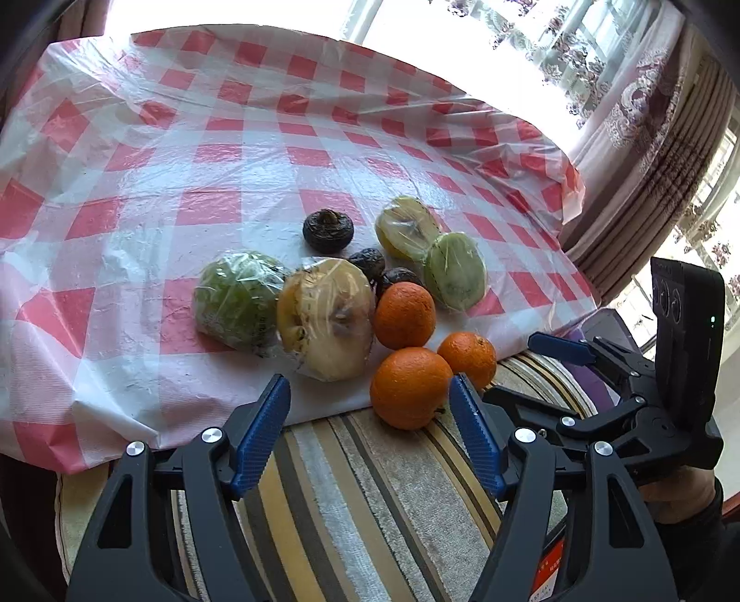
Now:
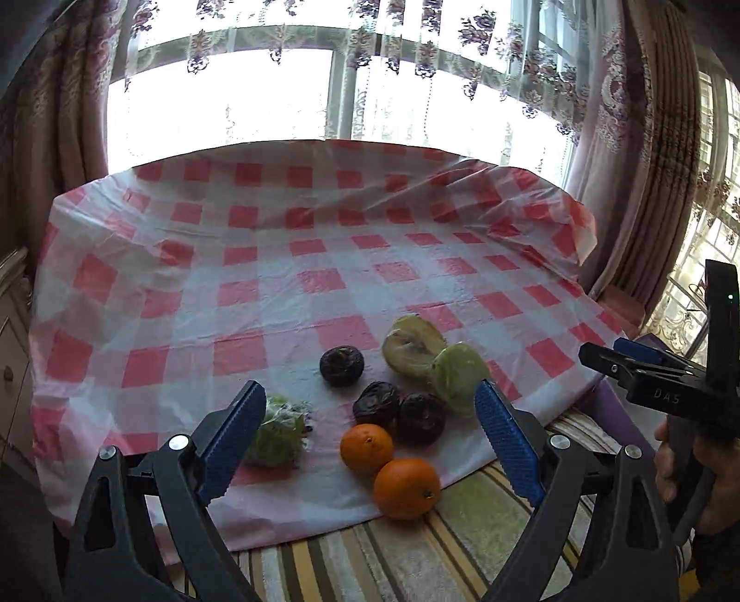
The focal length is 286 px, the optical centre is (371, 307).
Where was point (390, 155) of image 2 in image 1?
[398, 71]
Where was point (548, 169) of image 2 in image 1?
hidden
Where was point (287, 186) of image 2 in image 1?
[287, 73]
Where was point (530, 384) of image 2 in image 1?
[513, 304]
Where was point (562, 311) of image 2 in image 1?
[541, 256]
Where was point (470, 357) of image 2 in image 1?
[470, 248]
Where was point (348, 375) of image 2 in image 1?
[336, 240]
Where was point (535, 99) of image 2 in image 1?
[554, 73]
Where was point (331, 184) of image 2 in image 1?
[333, 81]
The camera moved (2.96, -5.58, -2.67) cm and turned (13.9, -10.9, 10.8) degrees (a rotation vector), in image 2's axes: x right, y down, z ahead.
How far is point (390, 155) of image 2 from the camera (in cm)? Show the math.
In image 1: (398, 71)
Lens distortion: too large to triangulate
Estimated depth ≈ 62.4 cm
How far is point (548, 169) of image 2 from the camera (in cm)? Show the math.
In image 1: hidden, so can't triangulate
Estimated depth ≈ 88.9 cm
